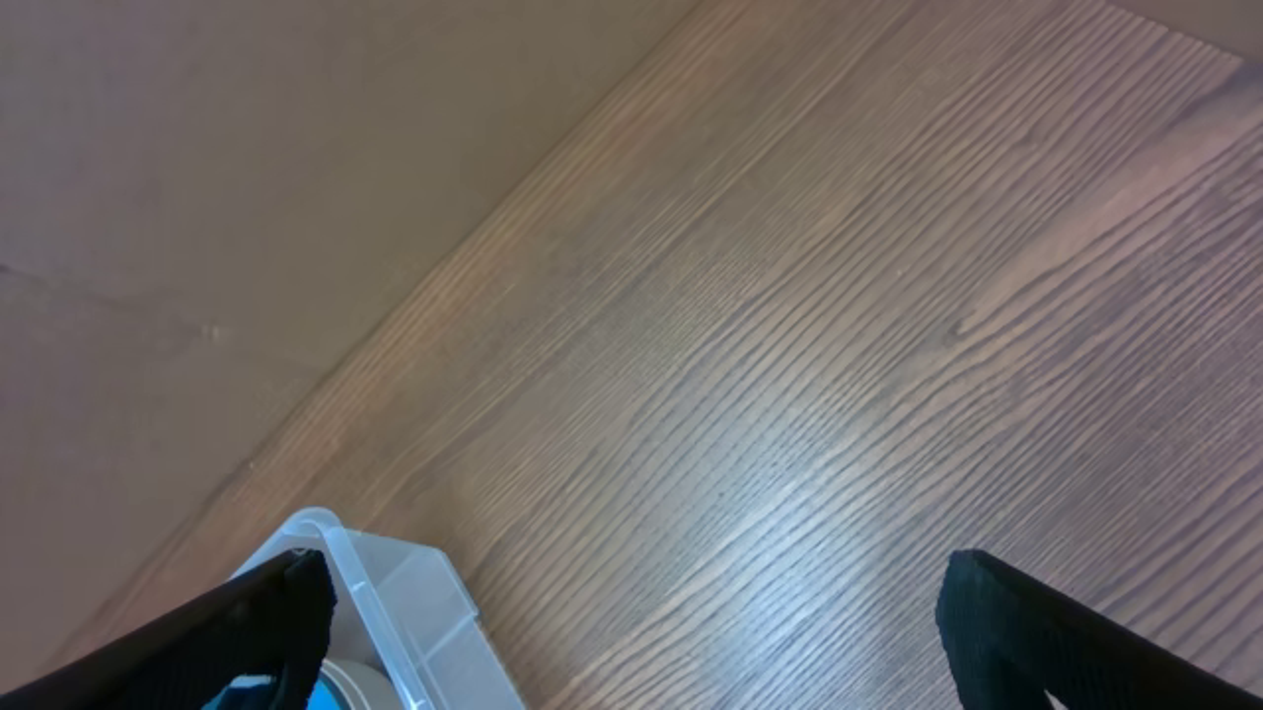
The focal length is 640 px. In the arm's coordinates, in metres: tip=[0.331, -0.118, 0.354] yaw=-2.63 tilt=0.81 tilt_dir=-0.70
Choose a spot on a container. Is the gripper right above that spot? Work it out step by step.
Container: at (405, 614)
Spot straight below the gripper: (821, 567)
Error right in the image ≈ -0.247 m
Error up in the image ≈ -0.029 m
Image right, in the arm's axes = (cos(yaw), sin(yaw)) = (cos(-2.63), sin(-2.63)) = (-0.872, -0.490)
Image up, in the arm's axes = (-sin(yaw), cos(yaw)) = (0.490, -0.872)
Move = error right * image right + error up * image up = -0.247 * (-0.872, -0.490) + (-0.029) * (0.490, -0.872) = (0.201, 0.146) m
Target = tip + move = (0.331, -0.118) + (0.201, 0.146) = (0.532, 0.028) m
Distance to move = sqrt(0.201^2 + 0.146^2) = 0.248 m
Lined up (within 0.02 m)? 0.248 >= 0.02, so no
